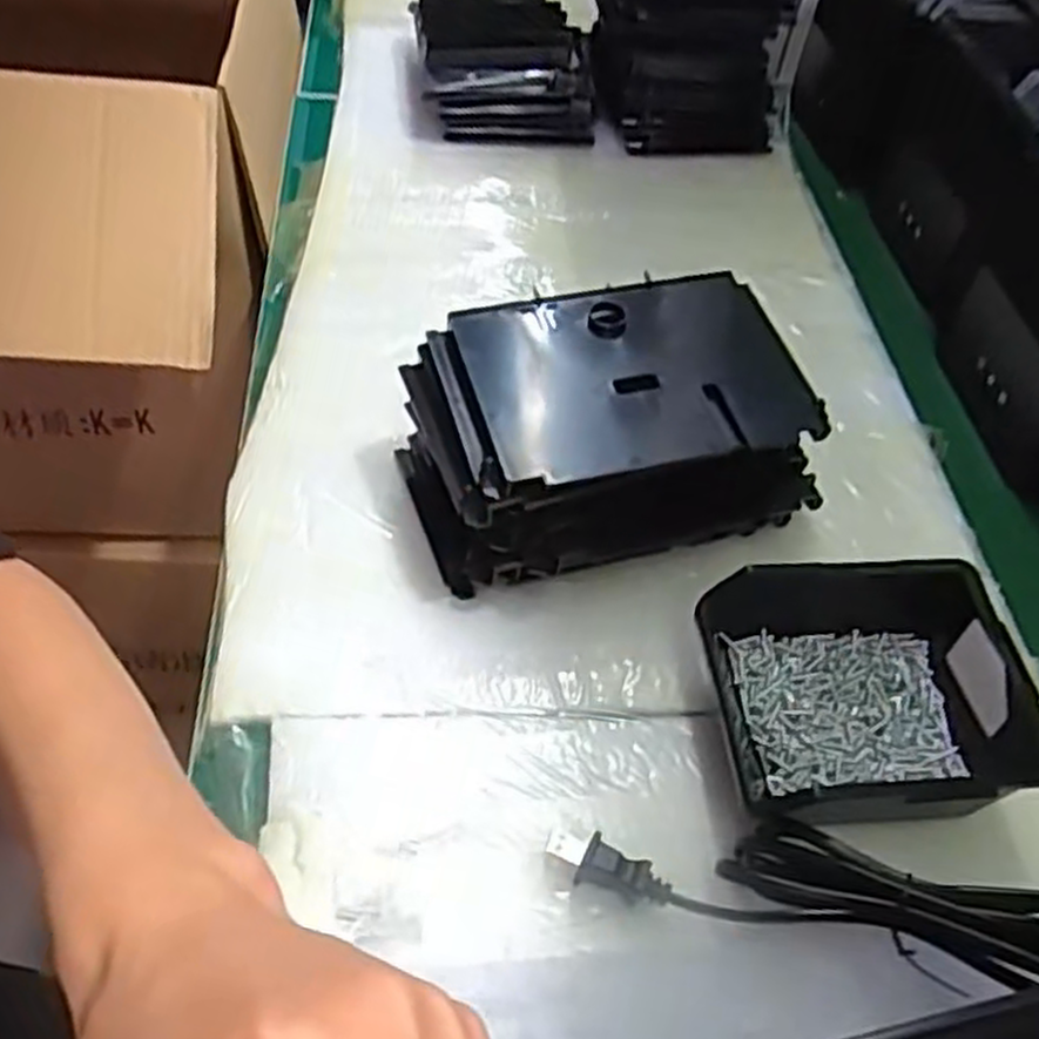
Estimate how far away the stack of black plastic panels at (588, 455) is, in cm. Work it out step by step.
Edges: (403, 477), (809, 383)
True size ≈ 22.7 cm
Apparent size = √((809 - 403)² + (477 - 383)²) = 417 px
Focal length ≈ 940 px
Depth = focal length · true size / apparent size = 940 · 22.7 / 417 = 51.2 cm
